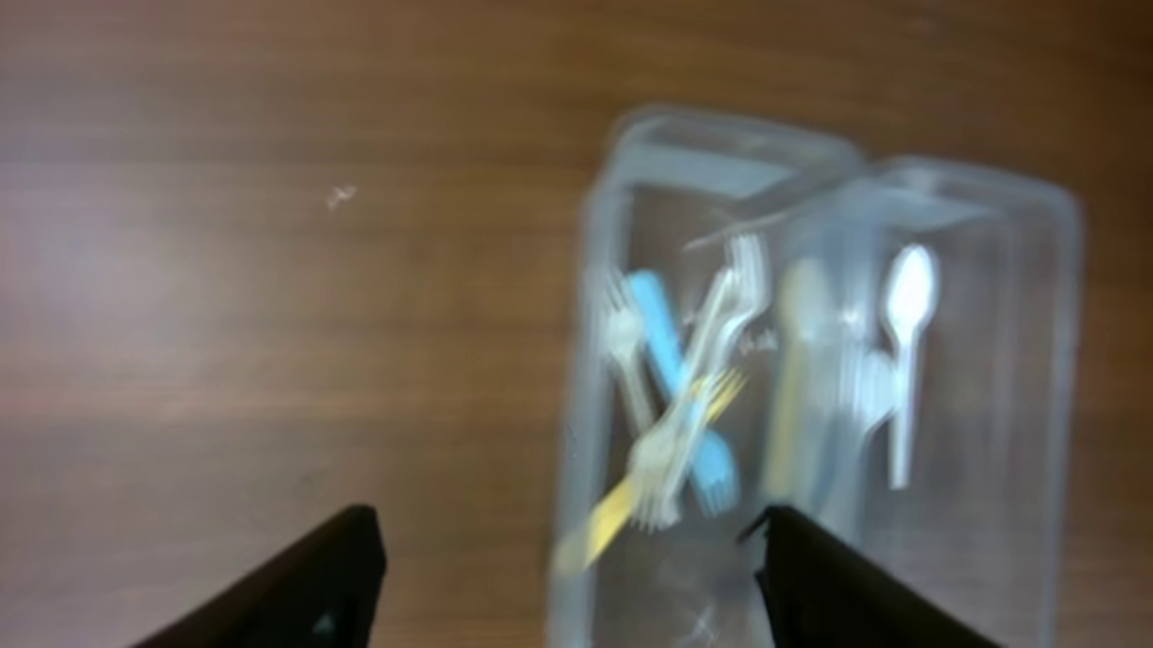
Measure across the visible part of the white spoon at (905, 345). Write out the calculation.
Actual span ~ 15.8 cm
Endpoints: (890, 470), (918, 245)
Span in the image = sqrt((918 - 890)**2 + (470 - 245)**2) = 227 px
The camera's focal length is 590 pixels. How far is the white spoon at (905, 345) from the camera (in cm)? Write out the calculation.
Depth = focal length * actual span / span in the image = 590 * 15.8 / 227 = 41.1 cm
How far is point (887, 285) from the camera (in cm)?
39.6
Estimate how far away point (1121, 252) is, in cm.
45.0
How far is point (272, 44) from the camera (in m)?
0.32
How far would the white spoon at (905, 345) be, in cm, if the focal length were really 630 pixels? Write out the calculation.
Depth = focal length * actual span / span in the image = 630 * 15.8 / 227 = 43.9 cm
